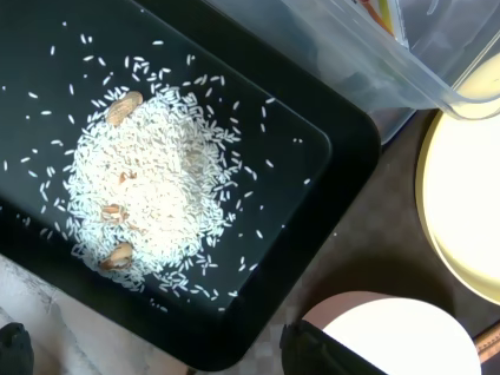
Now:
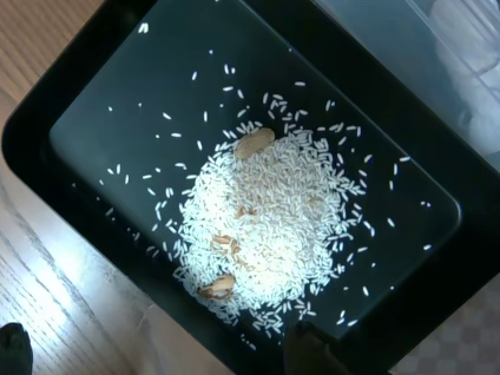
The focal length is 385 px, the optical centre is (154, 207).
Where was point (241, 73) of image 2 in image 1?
[98, 41]
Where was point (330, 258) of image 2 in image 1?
[220, 208]
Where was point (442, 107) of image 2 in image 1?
[291, 45]
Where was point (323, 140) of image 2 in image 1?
[191, 95]
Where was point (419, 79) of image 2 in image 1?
[265, 21]
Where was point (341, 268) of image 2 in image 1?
[232, 216]
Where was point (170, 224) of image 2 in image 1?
[58, 203]
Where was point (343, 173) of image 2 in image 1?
[216, 124]
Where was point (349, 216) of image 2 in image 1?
[230, 164]
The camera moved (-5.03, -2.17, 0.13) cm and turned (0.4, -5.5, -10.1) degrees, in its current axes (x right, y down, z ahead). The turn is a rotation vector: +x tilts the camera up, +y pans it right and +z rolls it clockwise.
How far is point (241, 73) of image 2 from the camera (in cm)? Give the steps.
Same point in image 1: (98, 41)
Lens distortion: small
With the camera's turn undone = (98, 41) rotated by (-0.4, 5.5, 10.1) degrees = (165, 41)
Shift in x = 165 - 241 = -76 px
Pixels from centre = 165 - 154 = 11 px
Depth = (focal length * move right - pixels from centre * move ahead) / shift = (385 * (-5.03) - 11 * 0.13) / (-76) = (-1936.55 - 1.43) / (-76) = -1937.98 / (-76) = 25.5 cm
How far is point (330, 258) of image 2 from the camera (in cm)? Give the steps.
Same point in image 1: (220, 208)
Lens distortion: small
With the camera's turn undone = (220, 208) rotated by (-0.4, 5.5, 10.1) degrees = (257, 226)
Shift in x = 257 - 330 = -73 px
Pixels from centre = 257 - 154 = 103 px
Depth = (focal length * move right - pixels from centre * move ahead) / shift = (385 * (-5.03) - 103 * 0.13) / (-73) = (-1936.55 - 13.39) / (-73) = -1949.94 / (-73) = 26.7 cm
